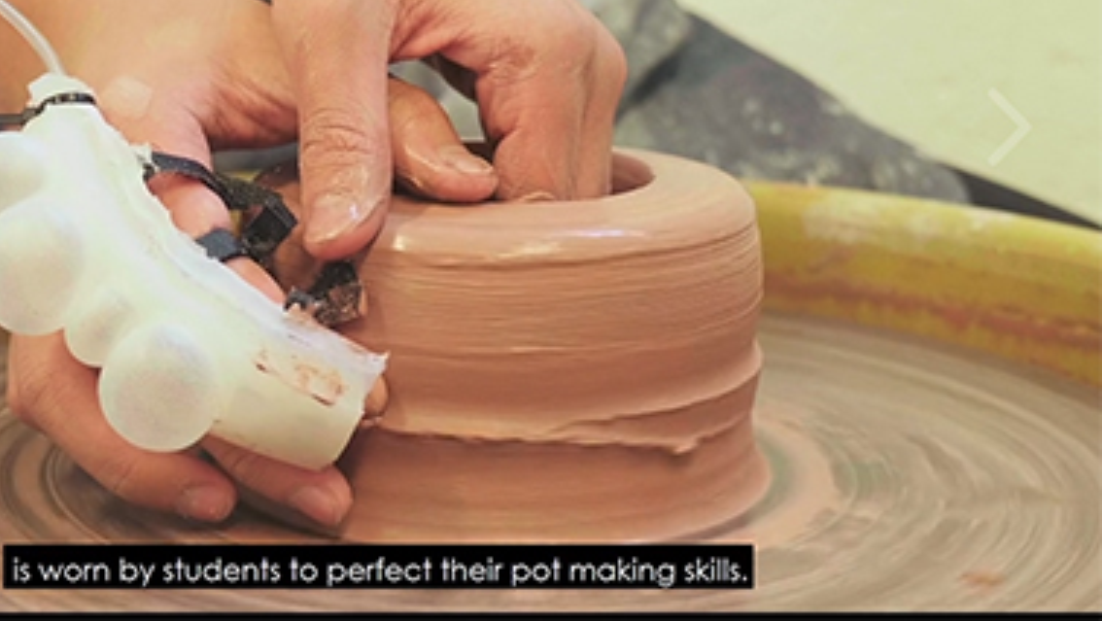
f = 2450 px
The clay cylinder — how wide is it in reality? (in inches)

around 5.8 in

How much distance lies between the clay cylinder seen at 564,365 and the white plastic sensor seen at 147,295, point to point? (in inches)

around 5.3 in

